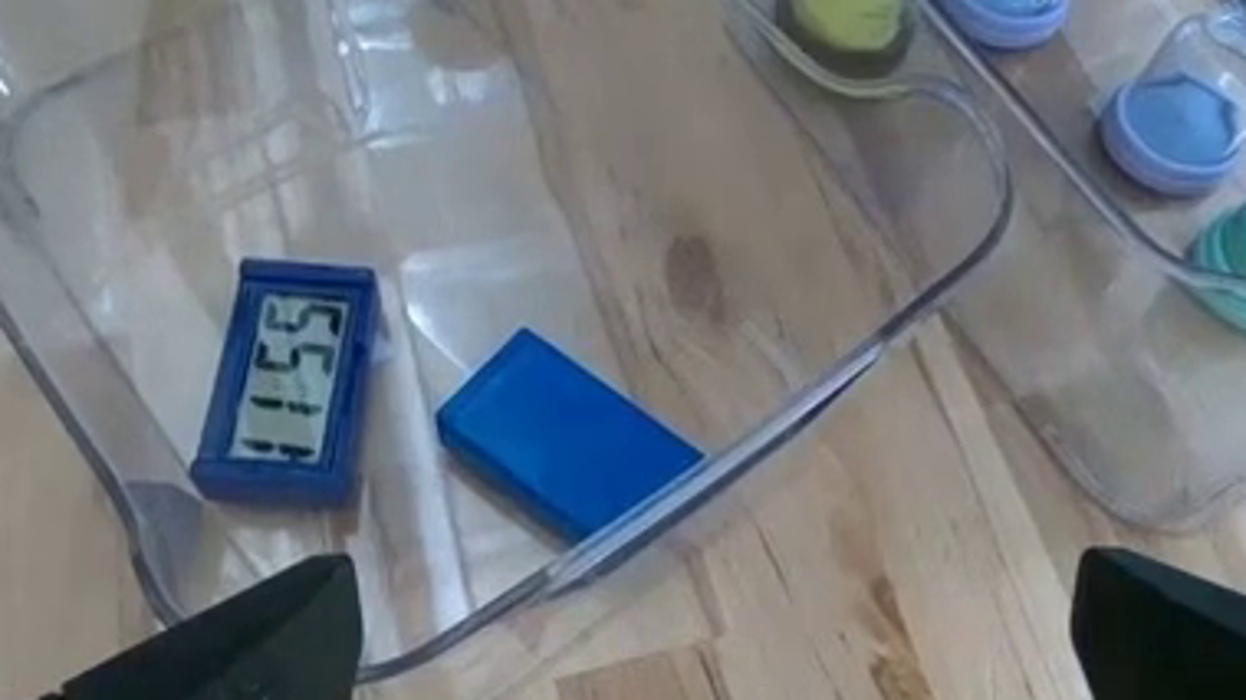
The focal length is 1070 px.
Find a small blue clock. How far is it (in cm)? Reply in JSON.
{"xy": [277, 451], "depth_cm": 25.3}
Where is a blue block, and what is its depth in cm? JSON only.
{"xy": [540, 428], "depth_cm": 25.9}
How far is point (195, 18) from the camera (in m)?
0.336
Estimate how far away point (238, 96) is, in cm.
32.2
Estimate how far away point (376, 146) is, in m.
0.318
